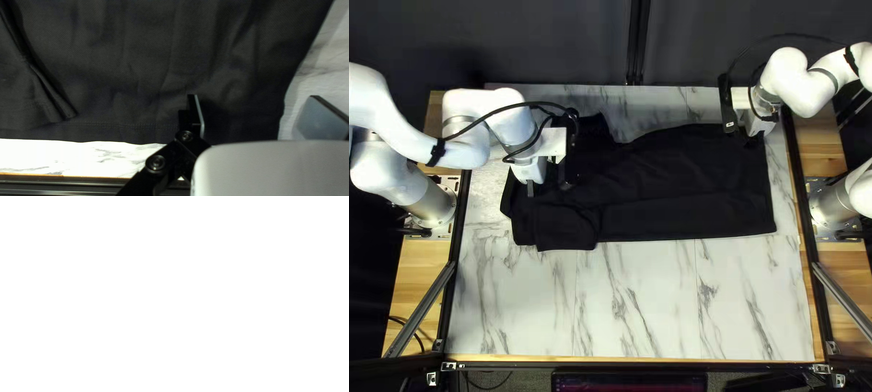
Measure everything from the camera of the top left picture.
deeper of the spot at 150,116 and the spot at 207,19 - The spot at 150,116
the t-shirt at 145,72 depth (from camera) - 15.3 centimeters
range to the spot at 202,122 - 11.5 centimeters
